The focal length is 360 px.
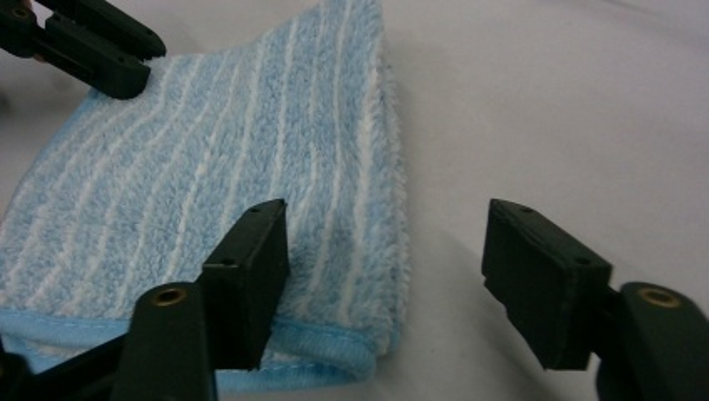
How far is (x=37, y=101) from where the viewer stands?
0.220m

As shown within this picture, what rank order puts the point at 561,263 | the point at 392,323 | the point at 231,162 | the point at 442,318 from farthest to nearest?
1. the point at 231,162
2. the point at 442,318
3. the point at 392,323
4. the point at 561,263

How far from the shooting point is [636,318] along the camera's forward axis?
0.057 metres

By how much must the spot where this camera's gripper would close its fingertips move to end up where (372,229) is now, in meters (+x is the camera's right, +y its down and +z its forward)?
(-0.003, 0.002, -0.003)

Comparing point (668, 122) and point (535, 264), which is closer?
point (535, 264)

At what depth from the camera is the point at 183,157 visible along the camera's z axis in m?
0.141

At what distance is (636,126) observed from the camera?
0.136 metres

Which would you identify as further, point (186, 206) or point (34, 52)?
point (34, 52)

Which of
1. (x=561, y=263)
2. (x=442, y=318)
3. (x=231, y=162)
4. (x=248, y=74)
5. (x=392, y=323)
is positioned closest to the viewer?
(x=561, y=263)

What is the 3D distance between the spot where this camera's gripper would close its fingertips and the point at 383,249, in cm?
1.1

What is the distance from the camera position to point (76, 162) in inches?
5.79

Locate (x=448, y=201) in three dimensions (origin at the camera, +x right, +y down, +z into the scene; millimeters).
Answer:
(35, 0, 135)

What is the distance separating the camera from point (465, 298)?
0.117 m

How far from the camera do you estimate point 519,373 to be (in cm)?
10.4

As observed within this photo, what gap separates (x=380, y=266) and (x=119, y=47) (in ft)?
0.568

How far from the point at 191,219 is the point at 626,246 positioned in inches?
5.68

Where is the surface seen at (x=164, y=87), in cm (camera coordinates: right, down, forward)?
(-8.7, -5.2, 16.7)

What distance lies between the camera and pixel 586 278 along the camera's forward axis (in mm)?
63

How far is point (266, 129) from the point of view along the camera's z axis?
140 millimetres

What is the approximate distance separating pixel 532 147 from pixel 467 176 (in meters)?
0.028

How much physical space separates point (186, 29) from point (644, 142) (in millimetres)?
250

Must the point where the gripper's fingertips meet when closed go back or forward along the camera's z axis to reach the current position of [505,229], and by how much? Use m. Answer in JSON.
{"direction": "back", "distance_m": 0.029}

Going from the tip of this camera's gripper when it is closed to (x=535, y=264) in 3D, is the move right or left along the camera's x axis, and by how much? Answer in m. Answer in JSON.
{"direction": "right", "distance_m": 0.028}

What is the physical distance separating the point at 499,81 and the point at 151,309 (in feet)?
0.513

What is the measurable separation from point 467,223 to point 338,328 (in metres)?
0.067

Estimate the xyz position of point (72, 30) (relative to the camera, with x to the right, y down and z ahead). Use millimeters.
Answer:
(-122, -73, 156)

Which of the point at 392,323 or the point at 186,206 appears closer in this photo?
the point at 392,323
